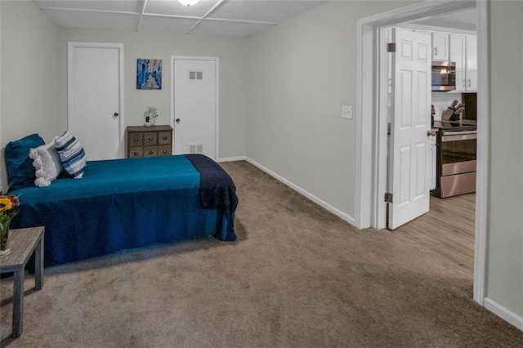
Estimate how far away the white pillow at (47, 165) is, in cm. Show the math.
Endpoints: (58, 136), (37, 186)
Real span ~ 42.0 cm
Span in pixels = sqrt((58 - 37)**2 + (186 - 136)**2) = 54 px
Focal length ~ 370 px
Depth = focal length * real span / span in pixels = 370 * 42.0 / 54 = 287.8 cm
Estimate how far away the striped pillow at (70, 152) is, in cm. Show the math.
Endpoints: (64, 132), (81, 177)
Real span ~ 39.7 cm
Span in pixels = sqrt((81 - 64)**2 + (177 - 132)**2) = 48 px
Depth = focal length * real span / span in pixels = 370 * 39.7 / 48 = 306.0 cm
